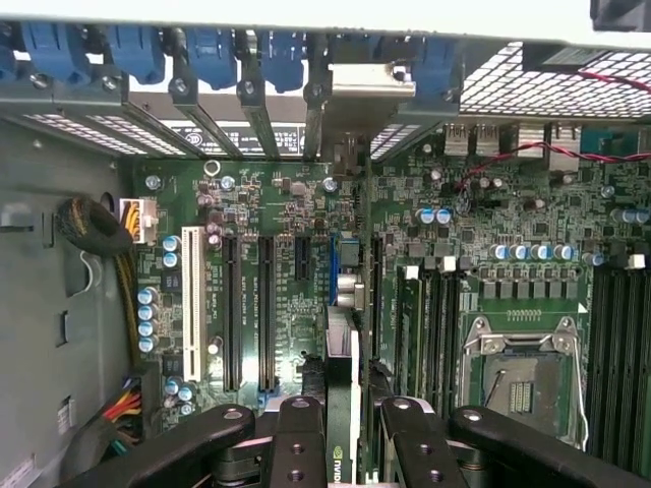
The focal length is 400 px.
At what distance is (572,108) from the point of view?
0.607ft

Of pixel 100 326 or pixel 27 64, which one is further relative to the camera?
pixel 100 326

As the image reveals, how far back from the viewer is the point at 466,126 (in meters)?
0.22

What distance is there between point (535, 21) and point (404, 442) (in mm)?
94

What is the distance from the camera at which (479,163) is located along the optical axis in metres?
0.23

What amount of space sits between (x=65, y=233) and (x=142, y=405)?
101 mm

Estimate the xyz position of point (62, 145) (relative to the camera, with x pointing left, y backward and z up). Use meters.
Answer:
(0.111, -0.167, 0.043)

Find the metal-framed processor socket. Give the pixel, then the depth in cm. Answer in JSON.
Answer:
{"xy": [519, 371], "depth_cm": 24.5}

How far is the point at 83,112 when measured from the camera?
0.13m

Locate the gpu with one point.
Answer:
(345, 352)

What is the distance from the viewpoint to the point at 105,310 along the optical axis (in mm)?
206

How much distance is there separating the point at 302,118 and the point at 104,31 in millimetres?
66

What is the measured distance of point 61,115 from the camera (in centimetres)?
12.9

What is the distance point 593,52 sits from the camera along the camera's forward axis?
0.09 metres

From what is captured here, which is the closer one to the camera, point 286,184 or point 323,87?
point 323,87

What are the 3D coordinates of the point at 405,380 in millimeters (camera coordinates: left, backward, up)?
(-48, -240, -79)

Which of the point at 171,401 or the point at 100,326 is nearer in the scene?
the point at 100,326

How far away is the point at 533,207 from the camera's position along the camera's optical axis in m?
0.23
